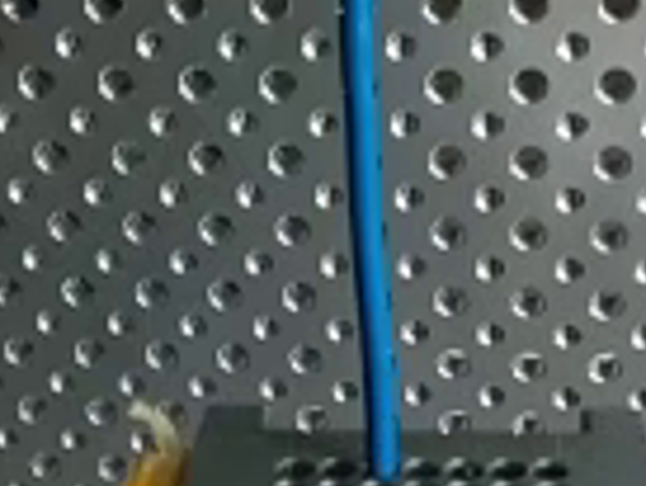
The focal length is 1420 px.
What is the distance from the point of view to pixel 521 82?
33.5 centimetres

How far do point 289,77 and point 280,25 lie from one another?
0.59 inches

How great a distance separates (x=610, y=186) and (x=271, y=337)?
10.0 centimetres

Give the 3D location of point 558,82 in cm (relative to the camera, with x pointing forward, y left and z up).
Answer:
(33.1, -5.5, 3.8)

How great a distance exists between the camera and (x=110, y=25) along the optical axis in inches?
13.45

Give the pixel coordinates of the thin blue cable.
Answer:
(365,87)

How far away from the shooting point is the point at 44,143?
0.361 metres

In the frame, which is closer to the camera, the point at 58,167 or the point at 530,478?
the point at 530,478

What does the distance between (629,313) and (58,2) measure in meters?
0.160

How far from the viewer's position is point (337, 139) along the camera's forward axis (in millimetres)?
348

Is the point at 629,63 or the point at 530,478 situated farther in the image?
the point at 629,63

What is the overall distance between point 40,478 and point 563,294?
0.543 ft

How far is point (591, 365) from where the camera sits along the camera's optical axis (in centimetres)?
36.9

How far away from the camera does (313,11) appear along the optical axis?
33.2 cm

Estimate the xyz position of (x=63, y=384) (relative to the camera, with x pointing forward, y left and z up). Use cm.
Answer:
(40.2, 7.3, -4.0)

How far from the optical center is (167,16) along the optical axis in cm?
33.9

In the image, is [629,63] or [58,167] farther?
[58,167]

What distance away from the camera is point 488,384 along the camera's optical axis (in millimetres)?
377
